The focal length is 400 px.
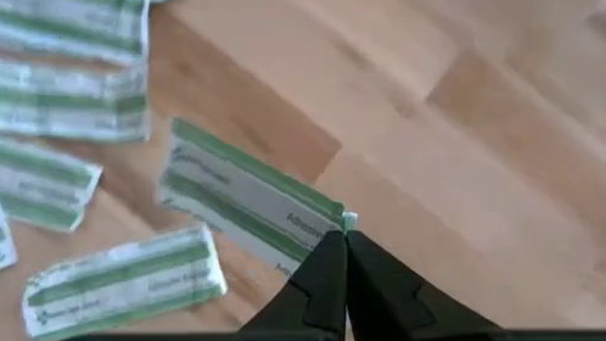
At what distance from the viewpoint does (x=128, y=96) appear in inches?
7.52

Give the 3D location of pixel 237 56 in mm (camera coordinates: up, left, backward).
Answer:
(56, 32, -198)

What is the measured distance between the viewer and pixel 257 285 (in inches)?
7.22

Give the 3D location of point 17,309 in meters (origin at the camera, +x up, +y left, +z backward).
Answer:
(-0.062, 0.127, -0.176)

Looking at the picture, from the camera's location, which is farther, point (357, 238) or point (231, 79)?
point (231, 79)

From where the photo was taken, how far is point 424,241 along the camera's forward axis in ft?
0.625

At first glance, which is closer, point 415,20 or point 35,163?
point 35,163

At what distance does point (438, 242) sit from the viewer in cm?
19.1

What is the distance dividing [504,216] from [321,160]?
0.096 meters

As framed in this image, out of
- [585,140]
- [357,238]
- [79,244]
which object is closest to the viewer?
[357,238]

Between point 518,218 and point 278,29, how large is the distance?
0.154 meters

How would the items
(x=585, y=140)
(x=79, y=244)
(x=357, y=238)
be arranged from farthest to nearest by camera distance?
1. (x=585, y=140)
2. (x=79, y=244)
3. (x=357, y=238)

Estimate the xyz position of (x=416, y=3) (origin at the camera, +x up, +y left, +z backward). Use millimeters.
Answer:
(88, -60, -207)

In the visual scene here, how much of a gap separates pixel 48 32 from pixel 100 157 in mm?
66

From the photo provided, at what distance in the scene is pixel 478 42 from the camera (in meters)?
0.206

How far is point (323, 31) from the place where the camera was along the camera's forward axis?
202 millimetres

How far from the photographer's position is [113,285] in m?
0.180

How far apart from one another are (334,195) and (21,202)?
14.4 cm

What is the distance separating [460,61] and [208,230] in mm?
153

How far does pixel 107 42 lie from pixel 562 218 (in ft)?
0.793

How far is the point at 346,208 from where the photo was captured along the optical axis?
0.191 m

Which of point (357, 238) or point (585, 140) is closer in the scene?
point (357, 238)

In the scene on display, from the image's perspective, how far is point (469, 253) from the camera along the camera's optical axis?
0.191 m
